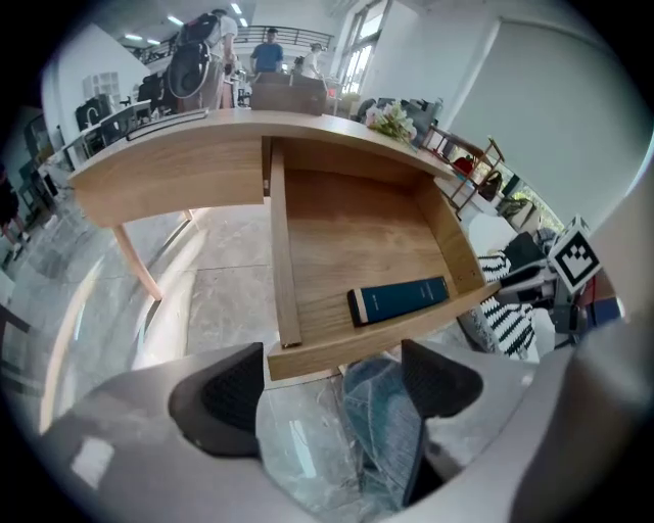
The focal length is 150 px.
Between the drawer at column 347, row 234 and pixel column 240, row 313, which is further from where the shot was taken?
pixel column 240, row 313

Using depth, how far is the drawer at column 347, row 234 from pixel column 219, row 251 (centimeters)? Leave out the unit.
53.7

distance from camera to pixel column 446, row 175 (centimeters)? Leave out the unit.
23.7

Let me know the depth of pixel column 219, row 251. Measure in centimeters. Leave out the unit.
51.5

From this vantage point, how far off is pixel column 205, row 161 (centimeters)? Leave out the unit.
15.4

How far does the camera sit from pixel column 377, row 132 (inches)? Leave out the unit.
15.3

